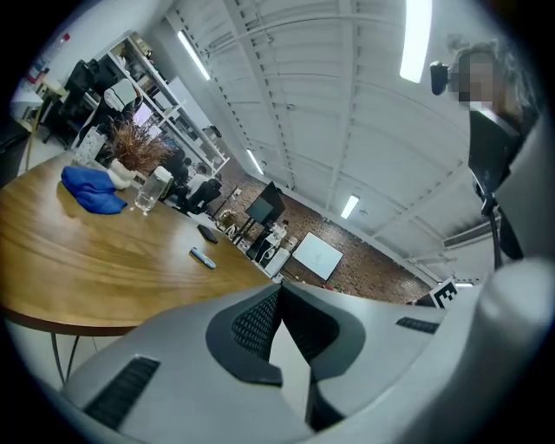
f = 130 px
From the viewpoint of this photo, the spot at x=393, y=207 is 7.3 feet away.
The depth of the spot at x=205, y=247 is 1.7 feet.
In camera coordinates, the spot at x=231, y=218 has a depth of 13.9 feet.
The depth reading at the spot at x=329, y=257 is 11.2 feet.
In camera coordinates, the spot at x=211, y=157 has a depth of 11.3 feet.
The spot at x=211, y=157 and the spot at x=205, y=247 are 13.0 feet apart.
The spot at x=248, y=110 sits 7.9 feet from the camera.
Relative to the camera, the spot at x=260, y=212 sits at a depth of 7.7 feet.
